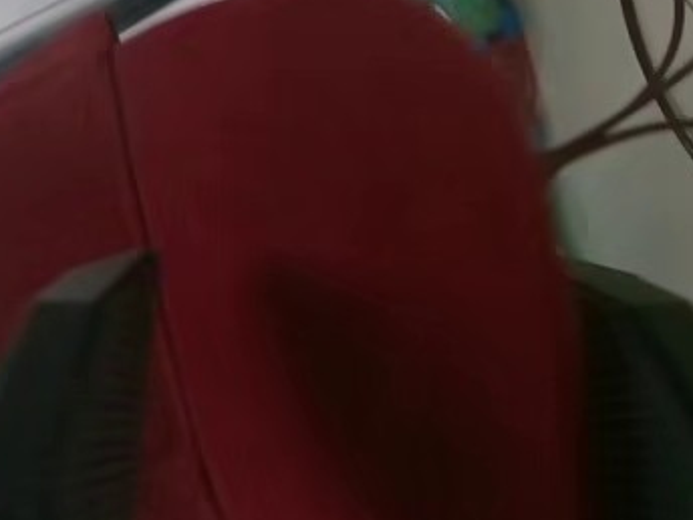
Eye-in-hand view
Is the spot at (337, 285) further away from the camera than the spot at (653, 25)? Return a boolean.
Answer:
False
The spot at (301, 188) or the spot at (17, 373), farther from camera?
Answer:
The spot at (301, 188).
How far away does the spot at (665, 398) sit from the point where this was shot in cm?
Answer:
Approx. 7.4 cm.
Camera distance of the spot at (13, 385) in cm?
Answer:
Approx. 6.7 cm.
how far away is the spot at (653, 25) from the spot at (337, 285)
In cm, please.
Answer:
Approx. 23.1 cm.
